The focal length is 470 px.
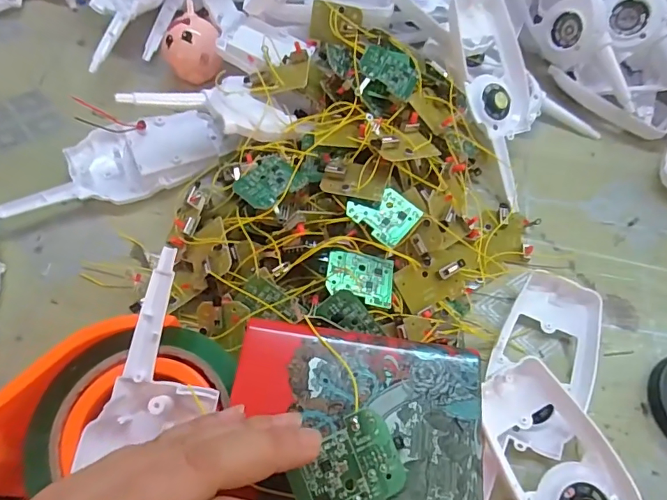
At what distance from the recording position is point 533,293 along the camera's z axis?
1.034ft

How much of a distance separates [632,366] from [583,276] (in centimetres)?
6.7

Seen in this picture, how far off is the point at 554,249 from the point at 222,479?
29.5cm

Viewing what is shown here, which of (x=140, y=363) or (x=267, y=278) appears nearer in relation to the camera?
(x=140, y=363)

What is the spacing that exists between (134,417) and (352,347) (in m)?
0.10

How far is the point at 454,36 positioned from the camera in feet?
1.14

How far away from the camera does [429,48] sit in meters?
0.38

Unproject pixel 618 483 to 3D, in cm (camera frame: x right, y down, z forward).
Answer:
(15.6, 12.8, 25.5)

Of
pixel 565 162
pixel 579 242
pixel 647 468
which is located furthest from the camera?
pixel 565 162

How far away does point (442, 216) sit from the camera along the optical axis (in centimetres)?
30.5

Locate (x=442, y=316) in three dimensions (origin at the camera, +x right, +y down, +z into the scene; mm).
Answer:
(70, 42, 299)

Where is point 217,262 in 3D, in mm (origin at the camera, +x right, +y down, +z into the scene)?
(-73, 8, 294)

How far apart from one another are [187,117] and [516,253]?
270mm

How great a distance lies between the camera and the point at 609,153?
1.301 feet

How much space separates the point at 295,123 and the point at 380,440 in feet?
0.73

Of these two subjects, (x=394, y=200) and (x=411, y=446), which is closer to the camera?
(x=411, y=446)

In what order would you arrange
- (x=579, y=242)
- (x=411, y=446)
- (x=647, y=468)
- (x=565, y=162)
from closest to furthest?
(x=411, y=446) → (x=647, y=468) → (x=579, y=242) → (x=565, y=162)

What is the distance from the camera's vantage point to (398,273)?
0.30m

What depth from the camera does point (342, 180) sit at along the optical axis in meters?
0.31

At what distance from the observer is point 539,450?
0.898 feet

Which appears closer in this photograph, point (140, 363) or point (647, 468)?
point (140, 363)

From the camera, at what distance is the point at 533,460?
0.28 meters

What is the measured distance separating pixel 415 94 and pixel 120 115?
0.813ft
